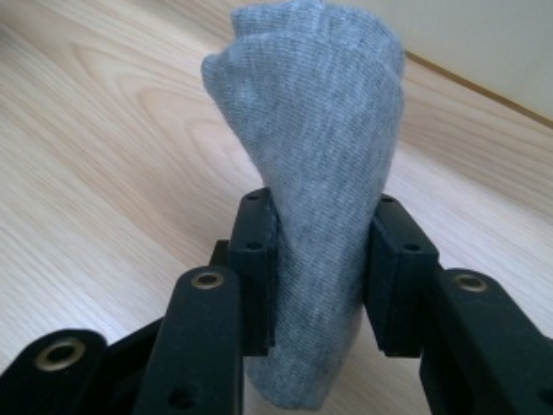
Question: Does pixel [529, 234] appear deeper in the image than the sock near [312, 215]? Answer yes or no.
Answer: Yes.

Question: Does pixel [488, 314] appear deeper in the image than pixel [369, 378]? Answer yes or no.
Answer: No.

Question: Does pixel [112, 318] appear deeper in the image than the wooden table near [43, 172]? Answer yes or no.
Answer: No.

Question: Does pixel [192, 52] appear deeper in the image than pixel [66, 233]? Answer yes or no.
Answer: Yes.

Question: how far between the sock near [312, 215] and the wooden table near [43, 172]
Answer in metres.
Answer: Approx. 0.128 metres.

